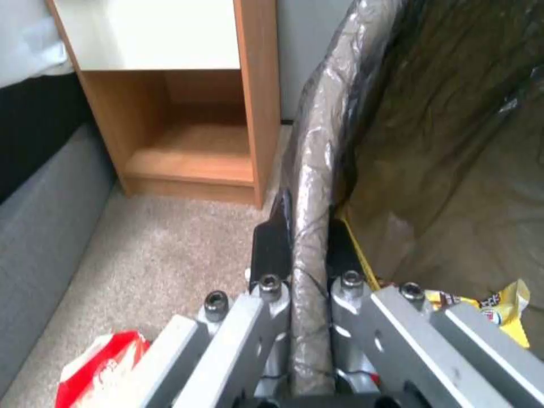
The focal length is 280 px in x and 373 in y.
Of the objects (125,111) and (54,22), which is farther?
(125,111)

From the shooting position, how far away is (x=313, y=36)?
0.768 meters

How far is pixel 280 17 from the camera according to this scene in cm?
75.9

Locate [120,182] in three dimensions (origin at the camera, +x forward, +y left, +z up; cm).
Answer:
(79.5, 42.8, 5.0)

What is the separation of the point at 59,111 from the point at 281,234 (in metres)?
0.649

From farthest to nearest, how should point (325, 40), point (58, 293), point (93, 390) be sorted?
1. point (325, 40)
2. point (58, 293)
3. point (93, 390)

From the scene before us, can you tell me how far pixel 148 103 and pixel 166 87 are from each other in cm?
10.6

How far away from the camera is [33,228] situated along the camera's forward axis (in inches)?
20.52

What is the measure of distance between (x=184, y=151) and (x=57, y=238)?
0.329 m

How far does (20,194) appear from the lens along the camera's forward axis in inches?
20.08

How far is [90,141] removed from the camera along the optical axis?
677mm

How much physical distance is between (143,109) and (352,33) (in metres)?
0.798

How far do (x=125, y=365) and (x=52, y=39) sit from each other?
48.2cm

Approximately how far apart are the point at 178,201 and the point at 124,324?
0.273 meters

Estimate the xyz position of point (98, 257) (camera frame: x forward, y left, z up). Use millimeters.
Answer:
(646, 401, -91)

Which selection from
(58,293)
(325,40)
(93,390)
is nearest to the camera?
(93,390)

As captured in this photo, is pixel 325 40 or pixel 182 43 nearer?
pixel 182 43

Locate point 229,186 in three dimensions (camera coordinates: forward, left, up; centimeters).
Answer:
(69.9, 10.0, 3.6)

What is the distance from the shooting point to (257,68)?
0.592 meters

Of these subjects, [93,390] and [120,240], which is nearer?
[93,390]

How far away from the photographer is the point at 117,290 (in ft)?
1.936

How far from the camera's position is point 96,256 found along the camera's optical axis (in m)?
0.649

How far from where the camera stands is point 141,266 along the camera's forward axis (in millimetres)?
624
